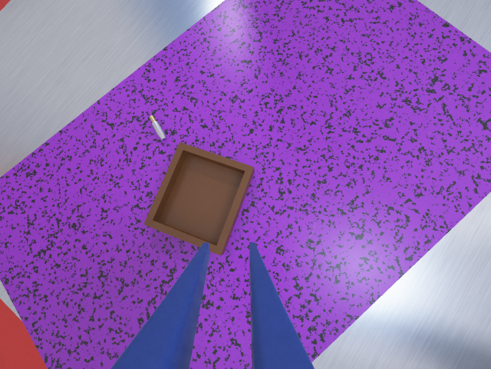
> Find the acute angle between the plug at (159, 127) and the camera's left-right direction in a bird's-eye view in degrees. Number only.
59
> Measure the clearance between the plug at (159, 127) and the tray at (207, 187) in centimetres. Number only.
2.5
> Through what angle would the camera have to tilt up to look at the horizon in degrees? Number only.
77
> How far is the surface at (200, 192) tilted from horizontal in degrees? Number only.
0
